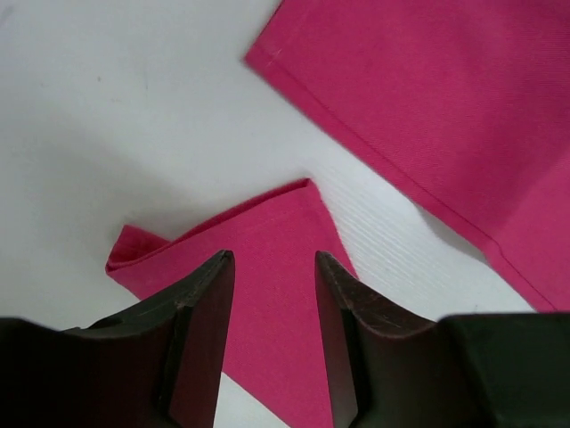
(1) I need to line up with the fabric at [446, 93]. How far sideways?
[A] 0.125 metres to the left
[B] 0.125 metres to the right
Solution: B
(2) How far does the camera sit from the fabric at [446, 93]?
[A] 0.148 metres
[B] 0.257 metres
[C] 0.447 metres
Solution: B
